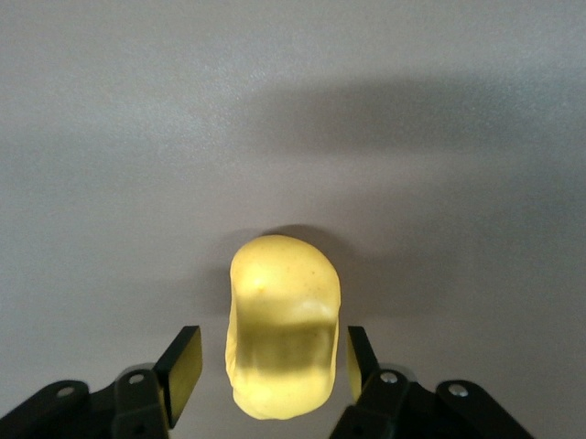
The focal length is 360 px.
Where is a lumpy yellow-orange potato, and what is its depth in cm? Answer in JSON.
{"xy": [281, 343], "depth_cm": 14.7}
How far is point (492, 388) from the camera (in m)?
0.19
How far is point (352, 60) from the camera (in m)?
0.15
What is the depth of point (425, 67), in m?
0.15
